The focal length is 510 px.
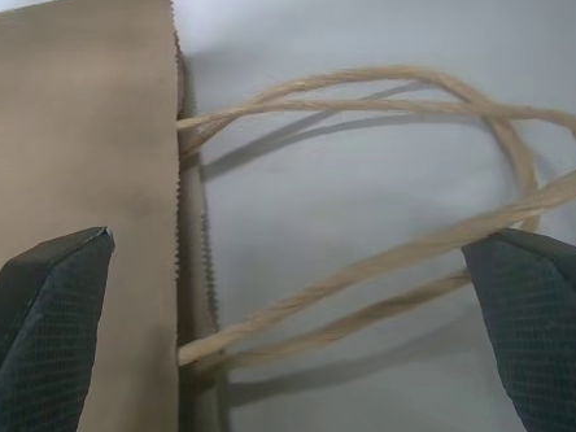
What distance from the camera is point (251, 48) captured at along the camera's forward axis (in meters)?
0.185

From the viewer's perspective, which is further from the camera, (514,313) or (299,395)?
(299,395)

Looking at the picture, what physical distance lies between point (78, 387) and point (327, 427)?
56 mm

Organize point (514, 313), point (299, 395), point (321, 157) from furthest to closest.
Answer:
1. point (321, 157)
2. point (299, 395)
3. point (514, 313)

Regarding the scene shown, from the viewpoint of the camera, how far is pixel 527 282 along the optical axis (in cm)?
8.2

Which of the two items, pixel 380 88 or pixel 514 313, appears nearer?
pixel 514 313

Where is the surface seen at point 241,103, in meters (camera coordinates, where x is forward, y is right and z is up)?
(0.169, -0.015, 0.037)

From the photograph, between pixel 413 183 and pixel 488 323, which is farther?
pixel 413 183

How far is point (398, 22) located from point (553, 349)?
11.4 centimetres

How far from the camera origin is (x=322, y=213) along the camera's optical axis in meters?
0.139

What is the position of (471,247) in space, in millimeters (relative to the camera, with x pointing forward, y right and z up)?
(100, 34, -6)

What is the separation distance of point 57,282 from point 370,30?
0.418ft

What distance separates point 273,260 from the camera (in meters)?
0.137

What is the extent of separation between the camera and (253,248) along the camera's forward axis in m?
0.142

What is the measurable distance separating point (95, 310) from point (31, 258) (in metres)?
0.018

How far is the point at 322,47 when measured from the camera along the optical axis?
16.8 centimetres

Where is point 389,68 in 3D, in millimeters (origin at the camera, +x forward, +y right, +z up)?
(152, 29, 43)

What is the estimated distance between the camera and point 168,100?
0.541 feet

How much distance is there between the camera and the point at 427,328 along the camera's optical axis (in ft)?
0.366

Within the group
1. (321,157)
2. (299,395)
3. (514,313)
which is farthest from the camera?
(321,157)

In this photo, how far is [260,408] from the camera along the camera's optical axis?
0.382 ft

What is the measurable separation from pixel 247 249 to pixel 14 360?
0.086 m

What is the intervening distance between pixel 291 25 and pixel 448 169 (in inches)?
3.35
